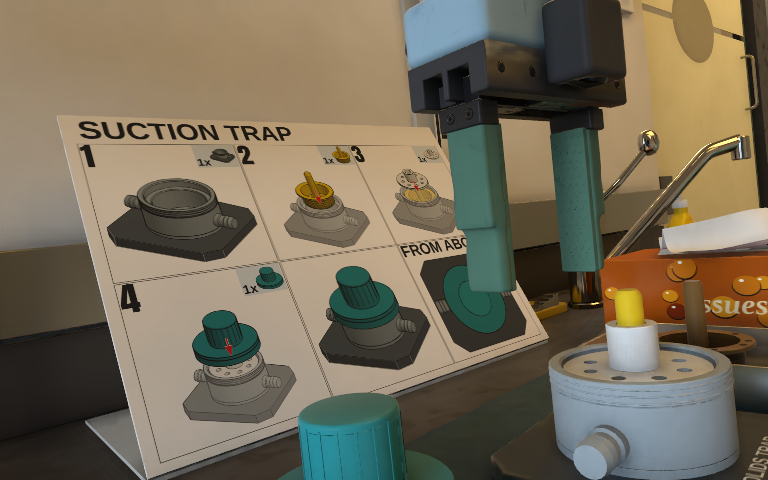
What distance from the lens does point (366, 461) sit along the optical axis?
9.59 inches

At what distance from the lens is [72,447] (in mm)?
439

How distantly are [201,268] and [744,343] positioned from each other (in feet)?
1.312

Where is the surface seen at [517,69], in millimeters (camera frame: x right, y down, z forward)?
(56, -72, 236)

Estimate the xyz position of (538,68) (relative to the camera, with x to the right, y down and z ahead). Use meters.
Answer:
(0.067, -0.075, 0.245)

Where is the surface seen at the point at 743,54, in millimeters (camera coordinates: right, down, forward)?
(1061, -547, 1655)

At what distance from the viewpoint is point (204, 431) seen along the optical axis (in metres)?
0.380

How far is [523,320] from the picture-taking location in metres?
0.604

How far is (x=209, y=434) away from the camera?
1.249 ft

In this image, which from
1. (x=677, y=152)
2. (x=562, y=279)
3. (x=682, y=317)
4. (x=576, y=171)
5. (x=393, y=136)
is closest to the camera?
(x=576, y=171)

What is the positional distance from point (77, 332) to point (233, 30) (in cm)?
36.2

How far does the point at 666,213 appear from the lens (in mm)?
1219

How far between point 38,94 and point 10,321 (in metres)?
0.206

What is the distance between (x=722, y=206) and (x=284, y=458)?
4.967ft

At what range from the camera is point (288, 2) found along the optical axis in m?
0.682

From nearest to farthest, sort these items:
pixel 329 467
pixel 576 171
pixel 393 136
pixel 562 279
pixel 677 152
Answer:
1. pixel 329 467
2. pixel 576 171
3. pixel 393 136
4. pixel 562 279
5. pixel 677 152

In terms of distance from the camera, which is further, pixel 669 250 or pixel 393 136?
pixel 393 136

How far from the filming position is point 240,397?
0.405m

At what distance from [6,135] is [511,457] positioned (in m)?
0.495

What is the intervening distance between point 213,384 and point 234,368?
20mm

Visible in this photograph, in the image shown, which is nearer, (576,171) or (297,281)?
(576,171)

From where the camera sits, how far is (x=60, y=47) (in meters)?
0.527

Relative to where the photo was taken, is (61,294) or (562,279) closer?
(61,294)
